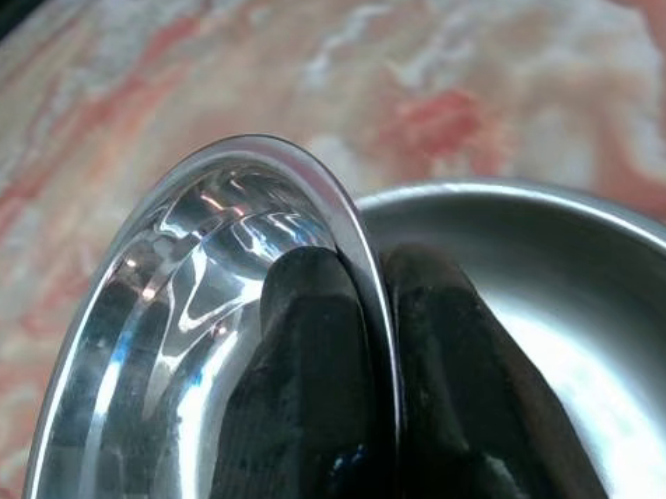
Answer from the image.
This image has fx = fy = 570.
please estimate depth for the spot at pixel (241, 154)
Roughly is fine. Tell me briefly.
Maybe 131 mm.

I wonder if the spot at pixel (649, 106) is further away from the camera than the spot at pixel (192, 422).
yes

Estimate the real-world distance between the spot at pixel (630, 221) and the spot at pixel (560, 380). Roughly is fine. Tell me briefly.
Just about 48 mm.

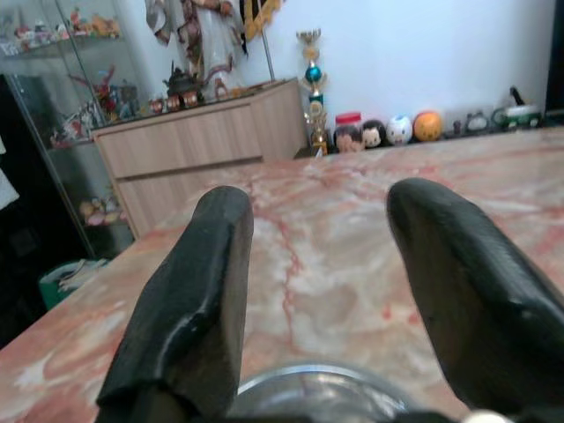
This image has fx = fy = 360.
please estimate depth for the spot at pixel (169, 163)
Roughly is fine. Tell me briefly.
Maybe 1124 mm.

I wonder if the spot at pixel (100, 132) is further away from the camera than the spot at pixel (309, 34).
no

Estimate the real-world distance between the spot at pixel (169, 163) and the spot at pixel (184, 95). Roughly is fine. Tell me briefly.
Just about 216 mm.

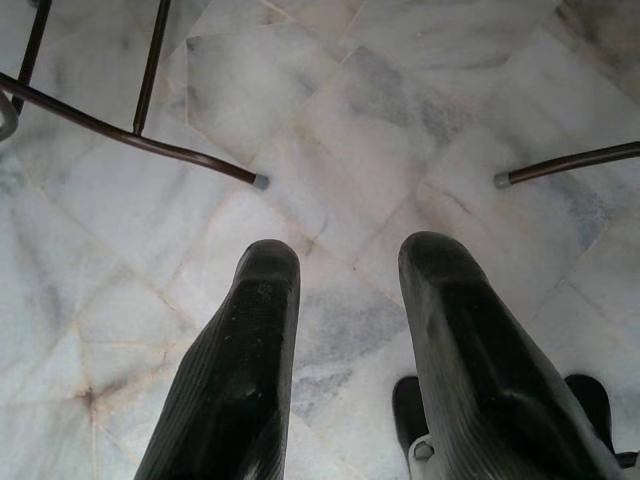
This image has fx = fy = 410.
please estimate depth for the spot at pixel (119, 351)
Roughly is fine. Tell me briefly.
Maybe 744 mm.

I wonder if the spot at pixel (47, 219) is further away from the camera than the spot at pixel (89, 403).
yes

Estimate the real-world distance between the spot at pixel (119, 351) and the spot at pixel (90, 18). Roughly is fine. Tell me briefly.
Just about 772 mm.

